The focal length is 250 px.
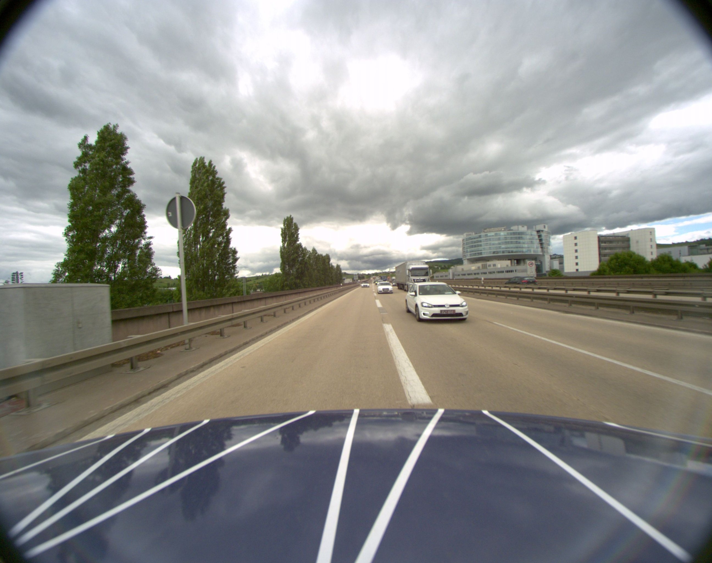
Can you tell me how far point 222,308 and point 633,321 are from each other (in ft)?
45.8

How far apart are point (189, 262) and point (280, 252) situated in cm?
3112

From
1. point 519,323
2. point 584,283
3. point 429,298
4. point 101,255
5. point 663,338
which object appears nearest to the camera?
point 663,338

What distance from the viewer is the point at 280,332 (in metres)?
8.71

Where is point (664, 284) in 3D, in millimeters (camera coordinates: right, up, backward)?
(24280, 16, -19736)

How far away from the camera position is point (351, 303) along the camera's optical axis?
18682mm

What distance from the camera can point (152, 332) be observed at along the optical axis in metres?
5.92

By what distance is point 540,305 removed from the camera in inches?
536

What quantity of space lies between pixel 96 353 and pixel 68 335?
507 mm

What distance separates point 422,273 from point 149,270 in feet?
91.7

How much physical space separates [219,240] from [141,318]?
873 inches

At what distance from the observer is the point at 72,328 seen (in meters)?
3.85

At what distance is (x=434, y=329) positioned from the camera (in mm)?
8708

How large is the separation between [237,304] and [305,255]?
4634 cm

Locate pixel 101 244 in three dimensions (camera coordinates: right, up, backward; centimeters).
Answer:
(-1451, 227, -1418)

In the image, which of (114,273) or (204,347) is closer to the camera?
(204,347)

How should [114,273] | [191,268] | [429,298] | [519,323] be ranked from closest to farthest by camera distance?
[519,323] → [429,298] → [114,273] → [191,268]

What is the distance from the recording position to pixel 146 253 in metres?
16.9

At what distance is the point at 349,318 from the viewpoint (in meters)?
11.5

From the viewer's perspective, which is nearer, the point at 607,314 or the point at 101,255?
the point at 607,314

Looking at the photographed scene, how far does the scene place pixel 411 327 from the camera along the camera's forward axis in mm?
9272

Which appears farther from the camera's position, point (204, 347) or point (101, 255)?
point (101, 255)

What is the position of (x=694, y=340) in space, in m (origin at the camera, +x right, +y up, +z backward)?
(8.46, -1.41, -6.27)
